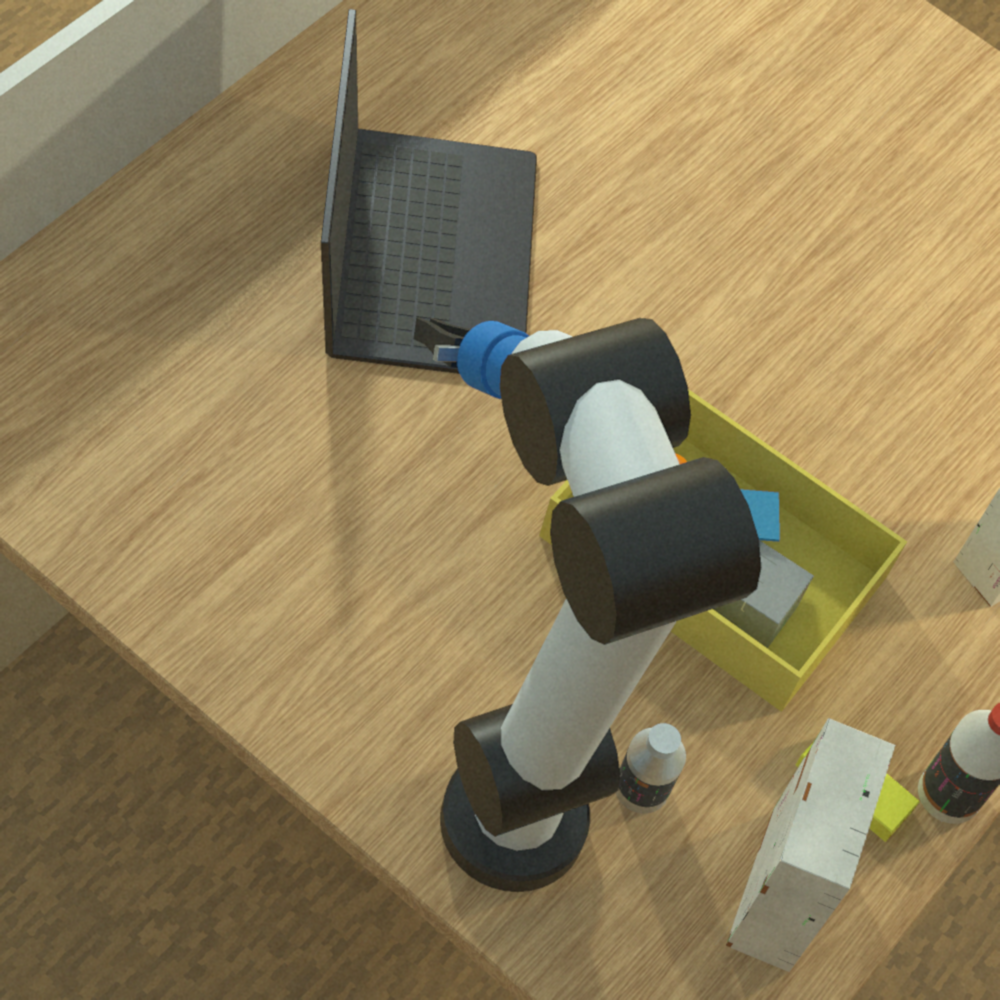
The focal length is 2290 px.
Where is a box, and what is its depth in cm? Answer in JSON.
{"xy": [811, 845], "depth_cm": 194.4}
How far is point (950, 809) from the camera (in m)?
2.183
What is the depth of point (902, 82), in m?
2.697
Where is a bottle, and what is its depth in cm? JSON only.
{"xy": [651, 768], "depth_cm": 209.8}
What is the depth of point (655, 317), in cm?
247.0
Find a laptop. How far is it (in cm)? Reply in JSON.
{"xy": [419, 235], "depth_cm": 246.7}
